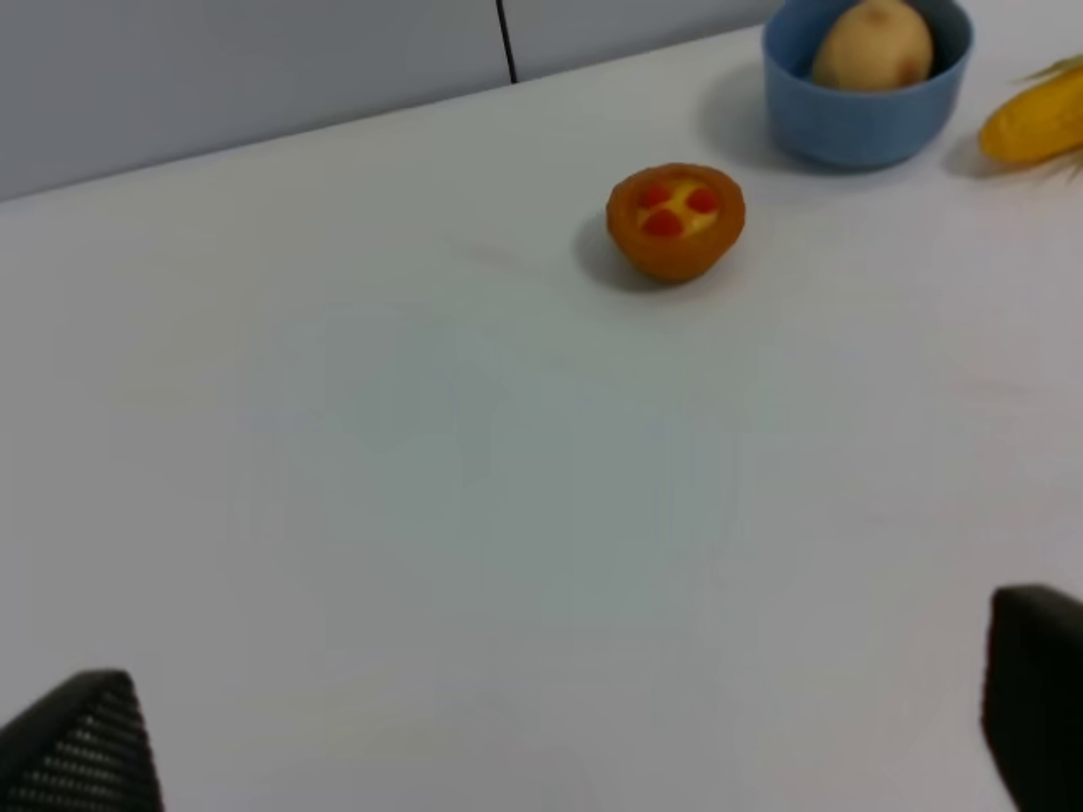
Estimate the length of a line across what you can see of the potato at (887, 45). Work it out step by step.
Physical span ~ 5.9 cm
Endpoints: (821, 45), (931, 45)
Span in pixels = 931 - 821 = 110 px
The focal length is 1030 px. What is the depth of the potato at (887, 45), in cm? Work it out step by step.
Depth = focal length * physical span / span in pixels = 1030 * 5.9 / 110 = 55.2 cm
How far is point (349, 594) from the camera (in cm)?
46.1
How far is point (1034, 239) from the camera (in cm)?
55.6
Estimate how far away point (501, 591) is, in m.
0.453
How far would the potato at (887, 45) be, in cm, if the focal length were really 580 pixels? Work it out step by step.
Depth = focal length * physical span / span in pixels = 580 * 5.9 / 110 = 31.1 cm
